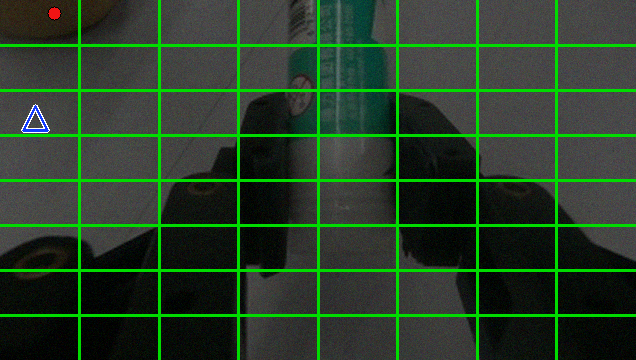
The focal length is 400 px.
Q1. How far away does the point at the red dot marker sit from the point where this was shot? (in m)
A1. roughly 0.146 m

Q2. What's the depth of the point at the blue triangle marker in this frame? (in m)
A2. roughly 0.156 m

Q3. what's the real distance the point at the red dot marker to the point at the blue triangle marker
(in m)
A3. roughly 0.042 m

